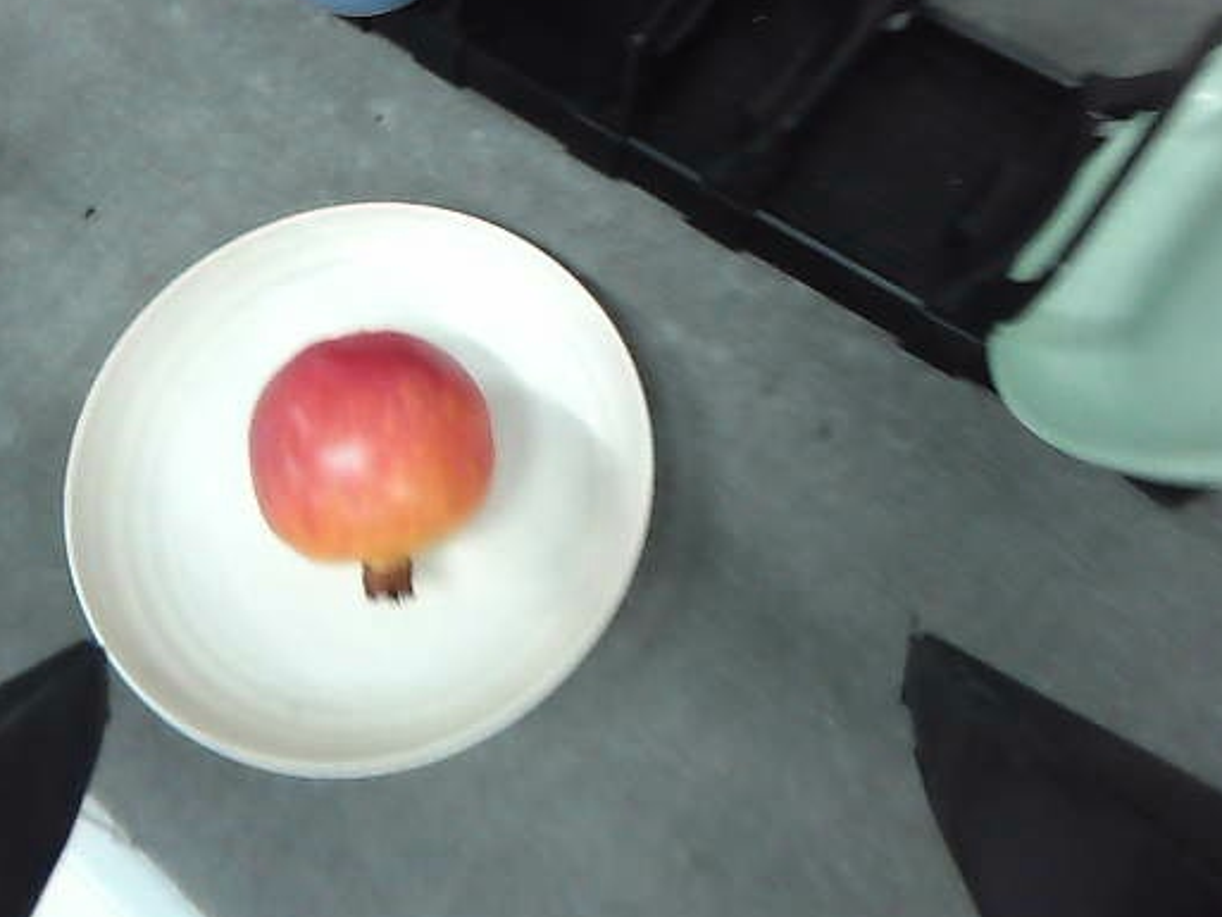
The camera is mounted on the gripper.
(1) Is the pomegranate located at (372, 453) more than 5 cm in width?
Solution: Yes.
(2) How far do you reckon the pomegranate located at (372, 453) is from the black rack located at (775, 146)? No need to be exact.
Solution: 16 cm.
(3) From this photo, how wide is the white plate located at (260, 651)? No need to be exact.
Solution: 20 cm.
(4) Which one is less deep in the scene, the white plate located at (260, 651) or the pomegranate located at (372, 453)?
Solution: The pomegranate.
